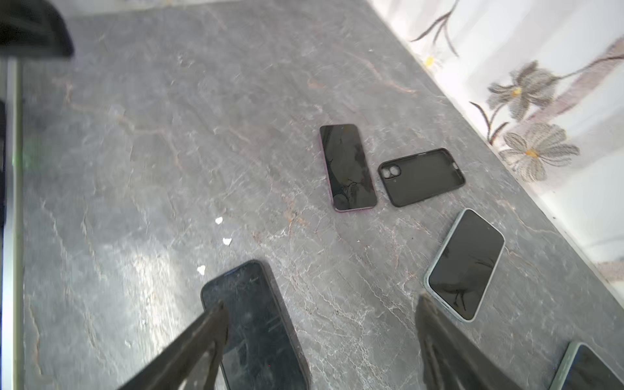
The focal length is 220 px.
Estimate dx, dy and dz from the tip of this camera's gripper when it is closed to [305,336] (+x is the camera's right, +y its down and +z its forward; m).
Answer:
(-0.016, 0.115, 0.166)

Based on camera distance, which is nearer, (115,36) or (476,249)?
(476,249)

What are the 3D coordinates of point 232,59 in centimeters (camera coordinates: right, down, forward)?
(-17.0, -23.1, 42.6)

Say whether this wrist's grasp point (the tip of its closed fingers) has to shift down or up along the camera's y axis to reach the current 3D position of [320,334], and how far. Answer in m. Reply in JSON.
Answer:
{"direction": "down", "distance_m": 0.114}

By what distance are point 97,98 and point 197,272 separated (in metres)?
0.31

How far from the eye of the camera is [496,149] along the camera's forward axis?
0.46m

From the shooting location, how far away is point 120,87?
0.36 metres

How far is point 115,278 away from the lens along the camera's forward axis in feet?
0.83

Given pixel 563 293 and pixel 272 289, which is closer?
pixel 272 289

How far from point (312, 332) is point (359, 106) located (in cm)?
35.8

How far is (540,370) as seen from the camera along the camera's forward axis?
0.925 feet

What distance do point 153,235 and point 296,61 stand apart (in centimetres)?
38.2

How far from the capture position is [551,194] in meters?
0.41

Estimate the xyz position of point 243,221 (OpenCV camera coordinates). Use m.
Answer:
(-0.106, 0.044, 0.302)

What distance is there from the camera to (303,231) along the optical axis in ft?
1.01

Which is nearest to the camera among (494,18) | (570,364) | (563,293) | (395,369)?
(395,369)

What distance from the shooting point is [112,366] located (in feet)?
0.73

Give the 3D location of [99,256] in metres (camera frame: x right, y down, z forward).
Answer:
(-0.261, 0.077, 0.260)

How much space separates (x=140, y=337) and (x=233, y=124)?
28.4cm

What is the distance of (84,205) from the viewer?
280 millimetres

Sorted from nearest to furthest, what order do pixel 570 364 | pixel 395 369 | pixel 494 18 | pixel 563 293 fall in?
1. pixel 395 369
2. pixel 570 364
3. pixel 563 293
4. pixel 494 18

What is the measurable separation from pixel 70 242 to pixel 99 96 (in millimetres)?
222

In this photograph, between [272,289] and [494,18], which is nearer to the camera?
[272,289]

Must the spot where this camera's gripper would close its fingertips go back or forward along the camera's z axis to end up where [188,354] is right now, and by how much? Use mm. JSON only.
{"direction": "back", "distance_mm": 25}

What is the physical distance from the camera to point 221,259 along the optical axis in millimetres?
279

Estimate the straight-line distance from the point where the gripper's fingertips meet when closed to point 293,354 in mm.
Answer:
196

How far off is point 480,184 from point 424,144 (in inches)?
4.59
